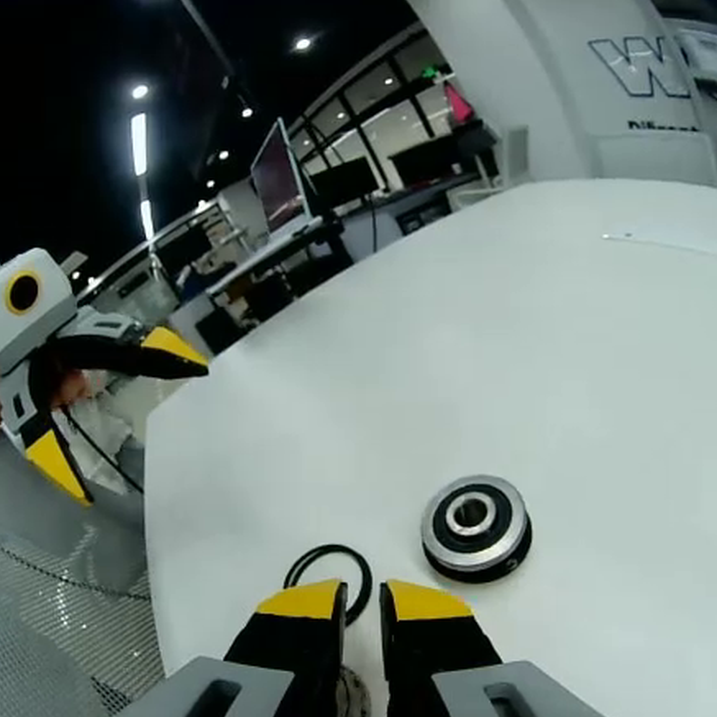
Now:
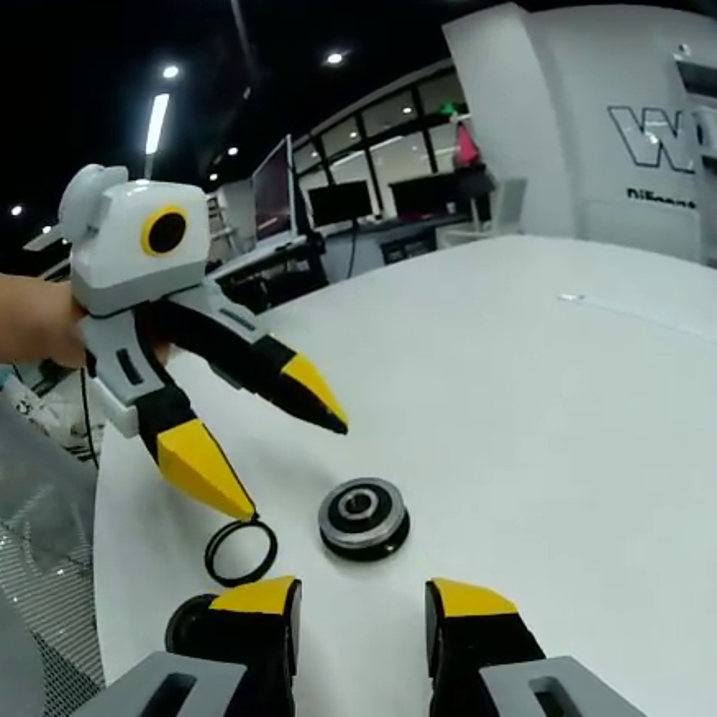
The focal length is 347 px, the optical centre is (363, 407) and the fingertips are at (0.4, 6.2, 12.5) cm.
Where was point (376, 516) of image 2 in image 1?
[496, 527]
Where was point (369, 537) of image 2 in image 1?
[493, 555]
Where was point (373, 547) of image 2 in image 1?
[495, 566]
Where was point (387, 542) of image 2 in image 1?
[511, 557]
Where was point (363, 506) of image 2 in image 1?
[477, 516]
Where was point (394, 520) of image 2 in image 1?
[518, 530]
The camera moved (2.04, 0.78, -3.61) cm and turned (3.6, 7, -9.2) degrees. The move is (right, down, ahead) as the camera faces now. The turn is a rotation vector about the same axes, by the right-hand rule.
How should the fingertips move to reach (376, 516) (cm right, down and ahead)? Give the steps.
Match in image 1: (496, 527)
Lens distortion: too large to triangulate
Depth by eye ≈ 15.6 cm
Right of the camera = (x - centre x) × depth / focal length = (376 - 363) × 15.6 / 347 = 0.6 cm
Down from the camera = (y - centre y) × depth / focal length = (516 - 407) × 15.6 / 347 = 4.9 cm
From the fingertips = (right, down, depth) - fingertips = (0.6, 4.9, 15.6) - (0.4, 6.2, 12.5) = (0.2, -1.3, 3.1) cm
Would closing now pinch that exact spot? no
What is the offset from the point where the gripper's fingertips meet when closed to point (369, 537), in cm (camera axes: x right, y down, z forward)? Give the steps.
Match in image 1: (493, 555)
Lens distortion: too large to triangulate
Depth by eye ≈ 14.8 cm
Right of the camera ≈ 0.3 cm
Down from the camera ≈ 5.8 cm
From the fingertips = (right, down, depth) - fingertips = (0.3, 5.8, 14.8) - (0.4, 6.2, 12.5) = (-0.1, -0.4, 2.3) cm
Would closing now pinch that exact spot? no
